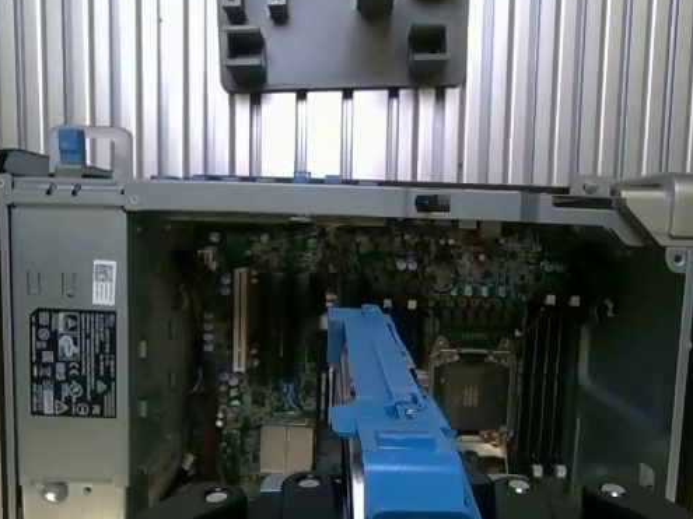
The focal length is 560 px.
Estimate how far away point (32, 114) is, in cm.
47.2
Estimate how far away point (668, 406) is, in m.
0.334
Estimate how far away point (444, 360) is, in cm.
47.3
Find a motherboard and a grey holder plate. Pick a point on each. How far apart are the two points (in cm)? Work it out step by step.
Motherboard: at (471, 293), depth ≈ 46.1 cm
Grey holder plate: at (315, 42), depth ≈ 46.4 cm
Offset across the image ≈ 24.7 cm
Depth offset = 46.4 − 46.1 = 0.3 cm
Distance = √(offset across the image² + depth offset²) = √(24.7² + 0.3²) = 24.7 cm
